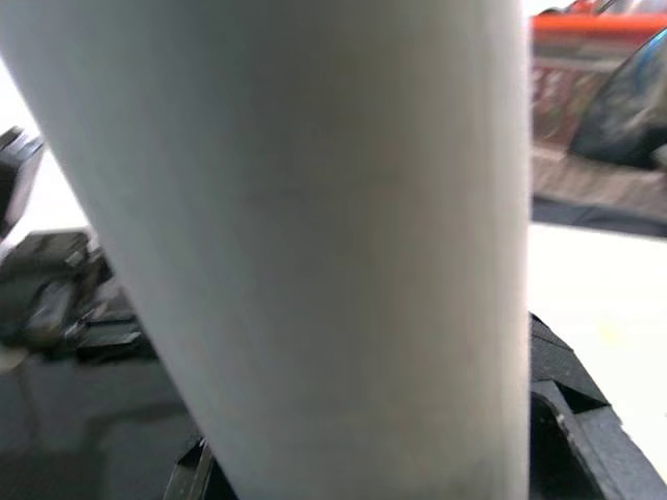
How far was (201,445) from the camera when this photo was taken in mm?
68

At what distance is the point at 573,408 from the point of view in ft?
0.22

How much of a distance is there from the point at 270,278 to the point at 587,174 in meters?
1.00

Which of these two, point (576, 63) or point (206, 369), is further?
point (576, 63)

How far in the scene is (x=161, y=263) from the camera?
46 millimetres

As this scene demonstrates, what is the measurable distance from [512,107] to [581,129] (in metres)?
1.00

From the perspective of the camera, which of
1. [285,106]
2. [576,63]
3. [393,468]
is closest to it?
[285,106]

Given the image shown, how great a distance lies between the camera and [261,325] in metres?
0.05

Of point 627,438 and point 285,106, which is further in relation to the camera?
point 627,438

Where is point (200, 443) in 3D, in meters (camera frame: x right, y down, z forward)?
(-0.022, 0.032, 0.069)

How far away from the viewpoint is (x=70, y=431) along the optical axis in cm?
26.0

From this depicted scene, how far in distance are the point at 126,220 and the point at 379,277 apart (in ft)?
0.09

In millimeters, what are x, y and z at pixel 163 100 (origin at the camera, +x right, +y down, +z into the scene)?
(-15, -13, 37)

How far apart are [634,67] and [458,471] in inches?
39.74

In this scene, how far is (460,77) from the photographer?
4.1cm

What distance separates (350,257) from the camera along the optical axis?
44 mm

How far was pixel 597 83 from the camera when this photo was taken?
0.85 meters

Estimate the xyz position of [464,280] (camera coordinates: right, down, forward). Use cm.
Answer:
(1.5, 0.4, 5.0)

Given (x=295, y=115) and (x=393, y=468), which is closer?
(x=295, y=115)

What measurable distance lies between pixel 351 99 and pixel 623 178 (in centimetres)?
98.9

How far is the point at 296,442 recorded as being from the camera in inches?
2.18

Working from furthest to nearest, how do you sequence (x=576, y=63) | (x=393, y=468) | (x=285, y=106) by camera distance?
(x=576, y=63) → (x=393, y=468) → (x=285, y=106)
